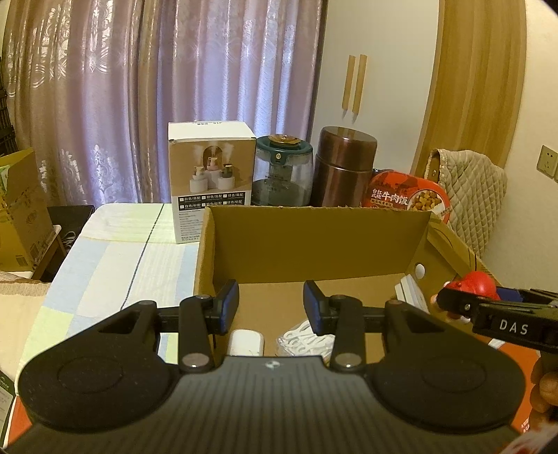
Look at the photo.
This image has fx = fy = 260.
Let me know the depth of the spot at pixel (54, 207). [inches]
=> It's 46.7 in away.
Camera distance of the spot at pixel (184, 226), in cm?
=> It's 41.3 cm away.
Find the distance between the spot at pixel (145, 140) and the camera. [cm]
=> I'd estimate 112.5 cm.
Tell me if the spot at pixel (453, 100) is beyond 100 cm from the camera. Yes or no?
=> no
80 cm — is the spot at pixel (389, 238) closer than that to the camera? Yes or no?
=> yes
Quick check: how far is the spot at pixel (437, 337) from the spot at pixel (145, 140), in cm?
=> roughly 133.1 cm
